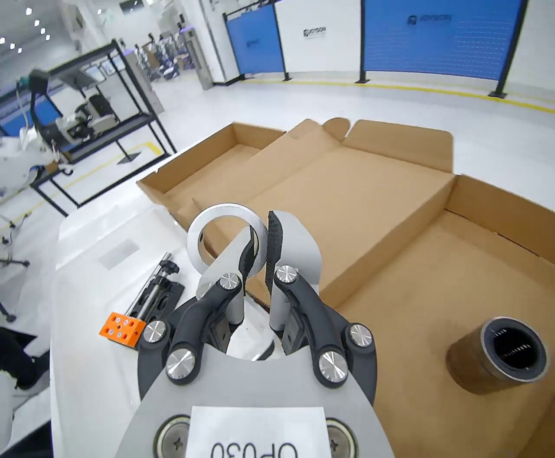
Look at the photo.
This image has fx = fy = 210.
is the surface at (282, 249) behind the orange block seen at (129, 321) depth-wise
no
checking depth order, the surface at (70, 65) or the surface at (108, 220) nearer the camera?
the surface at (108, 220)
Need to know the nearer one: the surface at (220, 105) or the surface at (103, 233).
the surface at (103, 233)
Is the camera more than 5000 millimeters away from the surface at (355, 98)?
no
